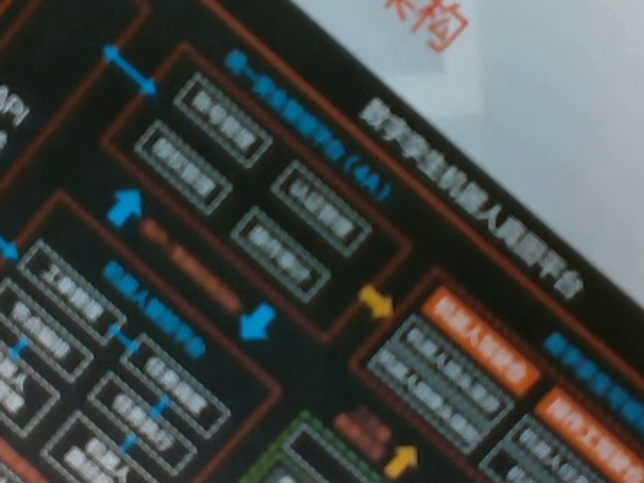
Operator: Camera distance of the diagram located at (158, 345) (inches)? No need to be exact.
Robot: It's about 5 inches away.
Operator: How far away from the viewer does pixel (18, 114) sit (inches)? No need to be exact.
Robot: It's roughly 5 inches from the lens.
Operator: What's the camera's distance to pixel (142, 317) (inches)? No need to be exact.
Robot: About 5 inches.
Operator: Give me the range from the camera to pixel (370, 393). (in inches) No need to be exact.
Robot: Approximately 5 inches.
